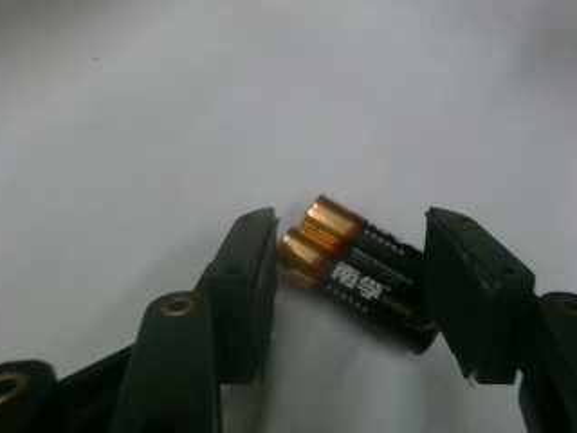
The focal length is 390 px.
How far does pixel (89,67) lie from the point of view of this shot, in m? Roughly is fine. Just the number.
0.15

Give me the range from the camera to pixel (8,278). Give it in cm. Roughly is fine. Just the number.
11

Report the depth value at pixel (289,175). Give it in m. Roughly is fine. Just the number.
0.14

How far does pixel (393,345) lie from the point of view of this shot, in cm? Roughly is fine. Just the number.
11

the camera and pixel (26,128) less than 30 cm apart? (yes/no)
Yes.

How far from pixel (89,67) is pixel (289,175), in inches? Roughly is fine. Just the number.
3

